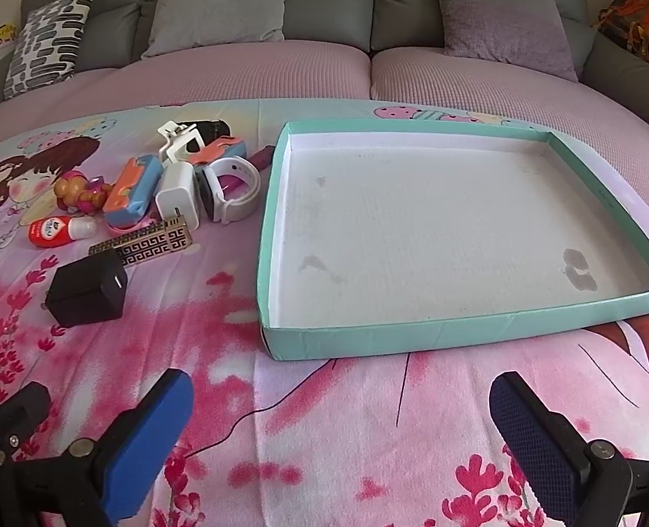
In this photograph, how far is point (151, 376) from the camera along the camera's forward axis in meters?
0.168

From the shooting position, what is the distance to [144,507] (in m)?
0.118

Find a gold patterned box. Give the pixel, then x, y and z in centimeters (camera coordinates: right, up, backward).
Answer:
(141, 240), at (-13.0, 1.6, -23.0)

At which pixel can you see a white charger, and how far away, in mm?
(176,194), 241 mm

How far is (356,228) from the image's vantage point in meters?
0.252

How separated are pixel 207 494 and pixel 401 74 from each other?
69.5cm

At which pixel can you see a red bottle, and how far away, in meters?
(58, 229), 0.244 meters

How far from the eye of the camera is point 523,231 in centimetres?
24.6

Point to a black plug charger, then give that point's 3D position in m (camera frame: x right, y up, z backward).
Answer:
(86, 290), at (-0.146, -0.016, -0.183)

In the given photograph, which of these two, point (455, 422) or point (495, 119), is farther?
point (495, 119)

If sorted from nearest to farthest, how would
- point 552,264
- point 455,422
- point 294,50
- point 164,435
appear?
point 164,435, point 455,422, point 552,264, point 294,50

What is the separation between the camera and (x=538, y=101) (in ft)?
1.683

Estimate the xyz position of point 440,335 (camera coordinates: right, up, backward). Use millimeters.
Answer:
(58, -36, -171)

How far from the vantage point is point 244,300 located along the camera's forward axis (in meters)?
0.208

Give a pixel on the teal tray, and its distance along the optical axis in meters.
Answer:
(449, 331), 0.170 meters

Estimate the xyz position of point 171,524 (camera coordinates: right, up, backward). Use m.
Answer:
(-0.068, -0.112, -0.114)

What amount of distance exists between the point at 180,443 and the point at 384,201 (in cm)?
21.8

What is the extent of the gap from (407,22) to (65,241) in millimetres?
985

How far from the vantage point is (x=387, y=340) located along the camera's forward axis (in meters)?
0.170

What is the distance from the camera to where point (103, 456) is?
6.2 cm

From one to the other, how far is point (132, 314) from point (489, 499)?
22.3 centimetres

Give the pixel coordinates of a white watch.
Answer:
[232,191]

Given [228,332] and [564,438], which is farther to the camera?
[228,332]
